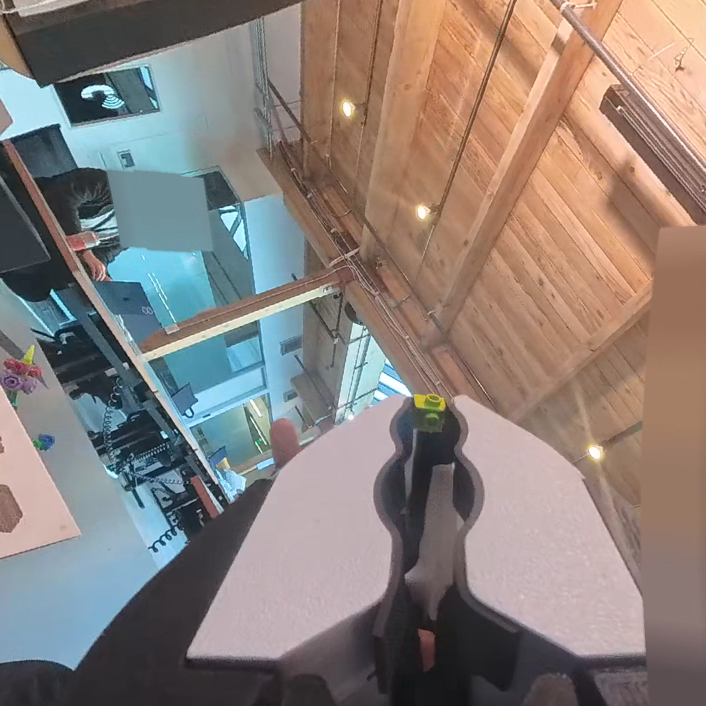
The spot at pixel (91, 150) to the spot at pixel (107, 131), how far?
A: 0.16 m B: 0.24 m C: 0.50 m D: 0.35 m
B
In the actual world, the spot at pixel (373, 206) is how far from the spot at pixel (19, 264)?
A: 4.61 m B: 2.65 m
A
From the camera, how far is the spot at pixel (117, 425)?
A: 4.65 m B: 1.60 m C: 2.72 m D: 7.95 m
A
i need the depth for the spot at pixel (107, 131)
A: 5.37 m B: 23.04 m C: 2.60 m D: 11.13 m
A
